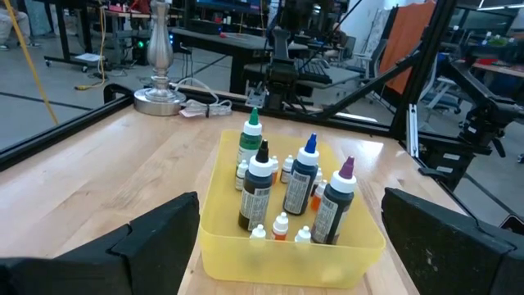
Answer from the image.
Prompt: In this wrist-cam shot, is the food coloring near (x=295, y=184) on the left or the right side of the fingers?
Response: Right, judging by the image.

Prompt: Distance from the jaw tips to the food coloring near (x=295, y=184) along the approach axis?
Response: 22.3 centimetres forward.

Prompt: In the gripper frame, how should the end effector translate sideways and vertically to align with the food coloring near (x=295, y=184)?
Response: It's 3.2 centimetres right and 11.0 centimetres down.

